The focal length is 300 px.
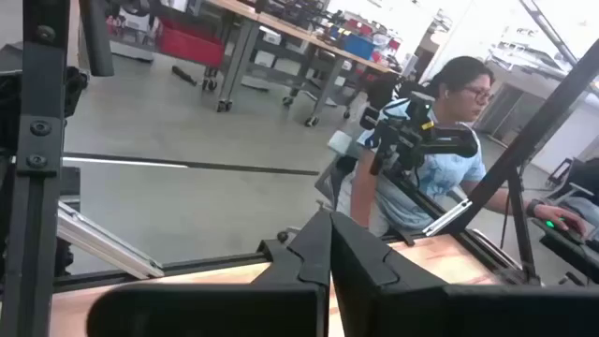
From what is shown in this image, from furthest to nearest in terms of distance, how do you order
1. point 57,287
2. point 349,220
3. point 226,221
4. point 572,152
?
point 572,152 → point 226,221 → point 57,287 → point 349,220

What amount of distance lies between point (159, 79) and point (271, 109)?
45.09 inches

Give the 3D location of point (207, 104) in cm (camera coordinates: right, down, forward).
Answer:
(-86.9, -61.1, 281.0)

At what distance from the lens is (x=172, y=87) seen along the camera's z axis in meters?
2.80

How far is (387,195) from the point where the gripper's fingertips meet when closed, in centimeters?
87.3

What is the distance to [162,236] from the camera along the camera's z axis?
54.28 inches

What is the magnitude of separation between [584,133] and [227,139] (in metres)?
3.63

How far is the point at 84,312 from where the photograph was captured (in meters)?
0.31

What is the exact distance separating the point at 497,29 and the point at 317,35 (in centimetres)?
218.0

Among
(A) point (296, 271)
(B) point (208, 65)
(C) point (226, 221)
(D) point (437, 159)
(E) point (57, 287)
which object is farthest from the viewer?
(B) point (208, 65)

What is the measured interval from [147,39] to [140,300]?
3.05 meters

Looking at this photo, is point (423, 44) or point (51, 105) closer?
point (51, 105)

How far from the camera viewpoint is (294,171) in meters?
2.37

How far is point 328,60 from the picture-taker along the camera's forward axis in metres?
3.20

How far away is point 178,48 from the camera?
2.63 metres

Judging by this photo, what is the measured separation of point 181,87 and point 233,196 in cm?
159.0

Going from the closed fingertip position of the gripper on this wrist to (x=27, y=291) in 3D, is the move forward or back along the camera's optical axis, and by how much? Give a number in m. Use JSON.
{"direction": "forward", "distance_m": 0.070}

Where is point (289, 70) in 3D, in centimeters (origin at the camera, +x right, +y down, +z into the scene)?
(-11.6, -102.3, 311.6)

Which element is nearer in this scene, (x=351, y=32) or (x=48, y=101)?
(x=48, y=101)

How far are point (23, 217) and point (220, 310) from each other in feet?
0.71

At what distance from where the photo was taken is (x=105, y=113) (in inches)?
79.02

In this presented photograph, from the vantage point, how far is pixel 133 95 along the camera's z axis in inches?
93.45

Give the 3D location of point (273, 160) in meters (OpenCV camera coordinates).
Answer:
(-0.212, -0.076, 2.375)

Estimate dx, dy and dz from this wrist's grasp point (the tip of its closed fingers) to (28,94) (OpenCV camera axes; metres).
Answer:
(-0.184, -0.067, 0.082)

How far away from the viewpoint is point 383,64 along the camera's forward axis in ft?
10.66

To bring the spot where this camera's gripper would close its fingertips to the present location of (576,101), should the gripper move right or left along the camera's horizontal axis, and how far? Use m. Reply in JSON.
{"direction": "right", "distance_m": 0.582}
